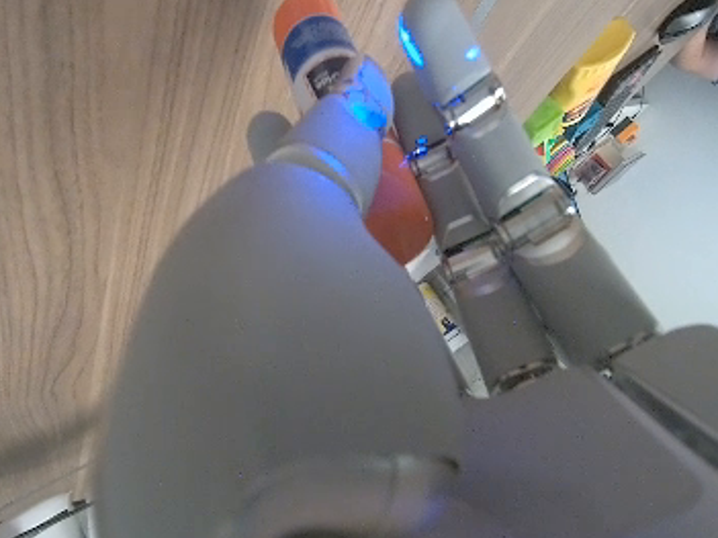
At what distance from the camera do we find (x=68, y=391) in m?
0.41

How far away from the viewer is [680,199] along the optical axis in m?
1.91

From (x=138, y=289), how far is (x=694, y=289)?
227.1cm

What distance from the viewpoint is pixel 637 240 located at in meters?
2.07

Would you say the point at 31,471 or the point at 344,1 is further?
the point at 31,471

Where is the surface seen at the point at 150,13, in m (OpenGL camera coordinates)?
(-0.089, 0.099, -0.193)

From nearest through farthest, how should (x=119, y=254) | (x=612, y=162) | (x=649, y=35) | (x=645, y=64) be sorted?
1. (x=119, y=254)
2. (x=649, y=35)
3. (x=645, y=64)
4. (x=612, y=162)

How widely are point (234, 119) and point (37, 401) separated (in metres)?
0.30

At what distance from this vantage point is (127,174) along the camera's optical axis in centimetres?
25.3

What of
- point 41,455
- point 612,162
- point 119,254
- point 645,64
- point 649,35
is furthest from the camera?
point 612,162

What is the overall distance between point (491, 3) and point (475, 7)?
0.057ft

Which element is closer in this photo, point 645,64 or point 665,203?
point 645,64

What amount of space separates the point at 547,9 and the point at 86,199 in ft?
1.28

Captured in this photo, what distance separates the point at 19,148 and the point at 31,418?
0.30 meters

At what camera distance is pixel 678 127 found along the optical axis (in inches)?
72.34

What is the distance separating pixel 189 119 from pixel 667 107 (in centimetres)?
211.9

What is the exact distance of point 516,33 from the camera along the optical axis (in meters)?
0.41

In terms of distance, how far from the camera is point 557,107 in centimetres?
67.6

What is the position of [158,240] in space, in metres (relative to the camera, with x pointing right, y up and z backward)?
(-0.141, 0.018, -0.314)

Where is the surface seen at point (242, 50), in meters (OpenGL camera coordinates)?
(-0.061, 0.104, -0.237)

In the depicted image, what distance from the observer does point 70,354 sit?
0.36 metres

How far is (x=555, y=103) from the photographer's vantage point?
26.59 inches
